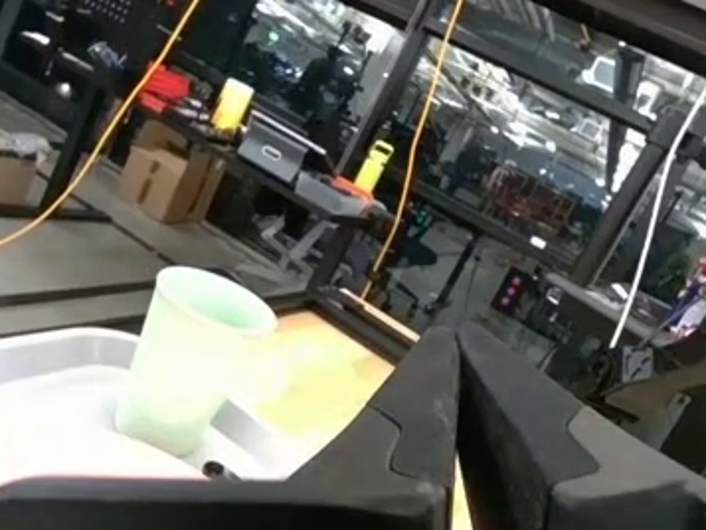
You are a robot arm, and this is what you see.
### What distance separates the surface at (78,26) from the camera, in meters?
2.140 meters

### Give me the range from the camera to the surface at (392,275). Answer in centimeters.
350.2 centimeters

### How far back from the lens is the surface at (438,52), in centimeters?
322.8 centimeters

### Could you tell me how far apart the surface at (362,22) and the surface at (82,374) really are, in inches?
129.5 inches

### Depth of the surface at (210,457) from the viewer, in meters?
0.448 meters

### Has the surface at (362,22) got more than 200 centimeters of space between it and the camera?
yes

